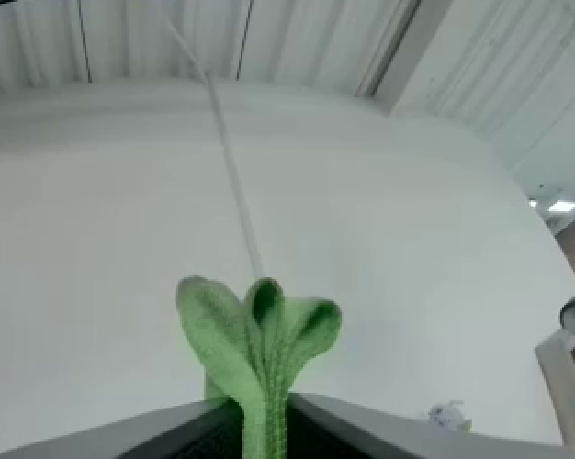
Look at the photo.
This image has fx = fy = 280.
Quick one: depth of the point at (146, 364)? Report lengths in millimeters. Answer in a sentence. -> In camera coordinates, the point at (146, 364) has a depth of 500 millimeters.
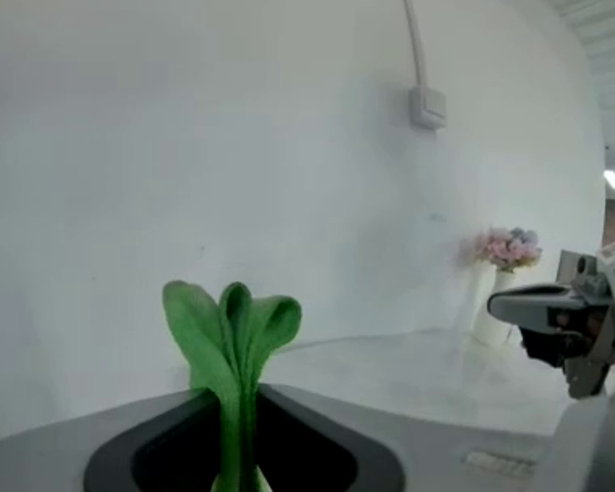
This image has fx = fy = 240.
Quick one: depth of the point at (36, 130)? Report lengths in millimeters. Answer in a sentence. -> In camera coordinates, the point at (36, 130) has a depth of 295 millimeters.
